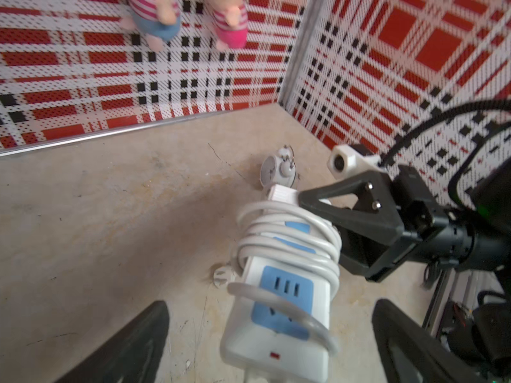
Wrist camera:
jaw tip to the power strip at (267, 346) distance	3.1 cm.
